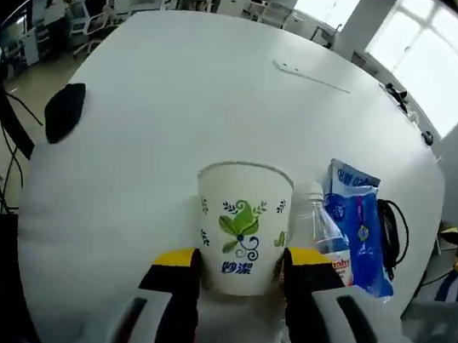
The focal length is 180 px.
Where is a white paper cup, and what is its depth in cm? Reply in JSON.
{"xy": [245, 197], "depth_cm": 9.8}
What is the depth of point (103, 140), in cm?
15.4
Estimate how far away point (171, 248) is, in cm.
12.9
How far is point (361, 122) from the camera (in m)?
0.38
